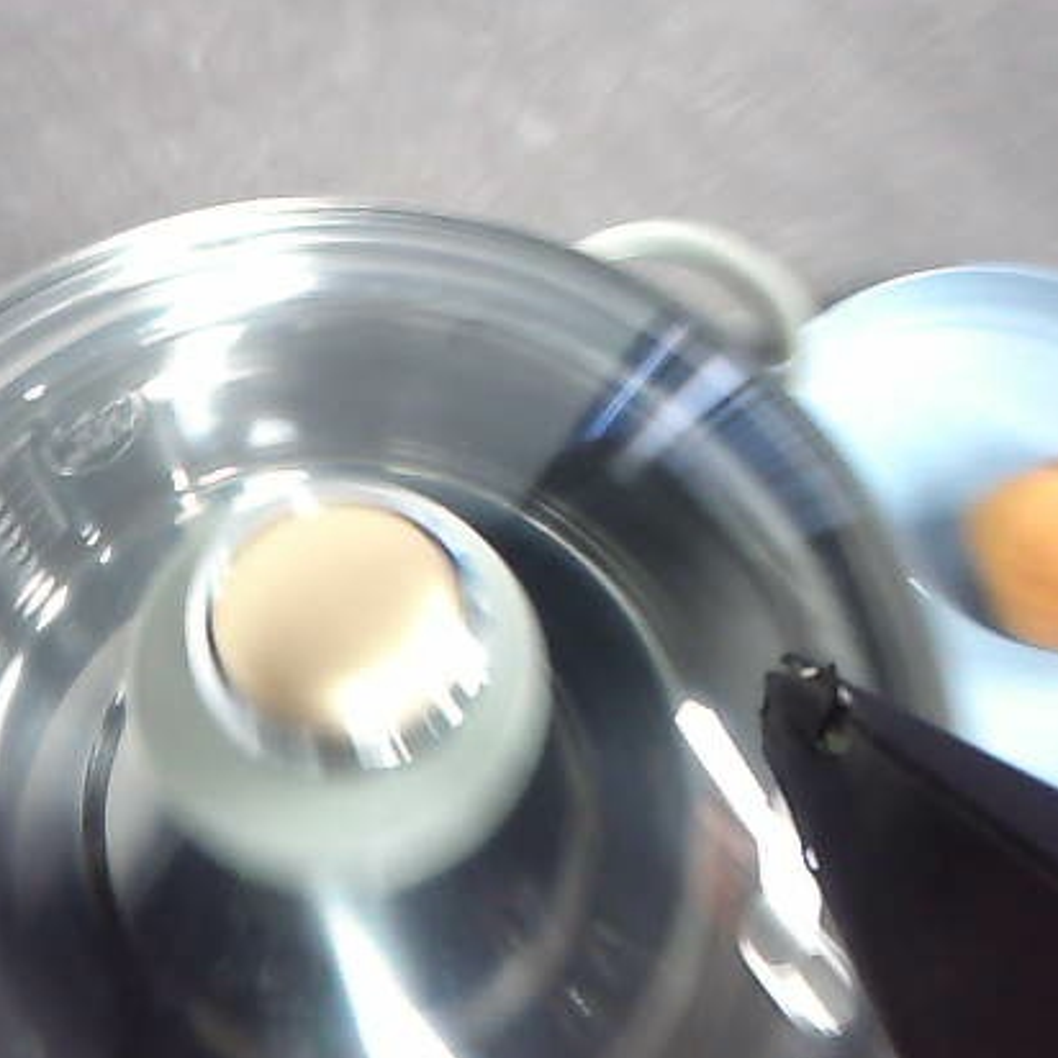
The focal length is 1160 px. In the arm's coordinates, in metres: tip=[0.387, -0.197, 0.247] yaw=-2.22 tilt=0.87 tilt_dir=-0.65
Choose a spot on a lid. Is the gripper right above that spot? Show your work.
Lid: pixel (52, 491)
Where the gripper would land: (378, 828)
Gap right in the image: about -0.078 m
Gap up in the image: about 0.091 m
Image right, in the arm's axes = (cos(yaw), sin(yaw)) = (cos(-2.22), sin(-2.22)) = (-0.605, -0.797)
Image up, in the arm's axes = (-sin(yaw), cos(yaw)) = (0.797, -0.605)
Move = gap right * image right + gap up * image up = -0.078 * (-0.605, -0.797) + 0.091 * (0.797, -0.605) = (0.120, 0.007) m
Target = tip + move = (0.387, -0.197) + (0.120, 0.007) = (0.507, -0.190) m
Distance to move = sqrt(0.120^2 + 0.007^2) = 0.120 m
Lined up (within 0.02 m)? 0.120 >= 0.02, so no
